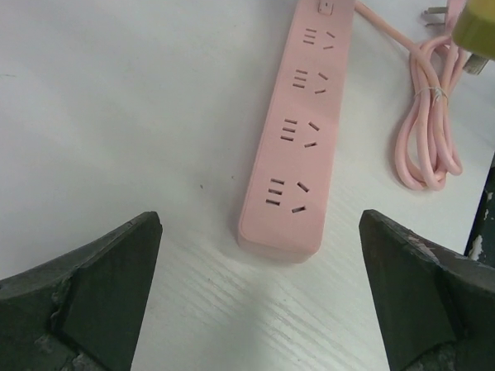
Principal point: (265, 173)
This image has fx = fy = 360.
**Question:** the fingertips are the origin. camera axes are x right, y down, z forward. where is the pink power strip, in cm?
**Answer:** [1.1, 0.5, 3.7]

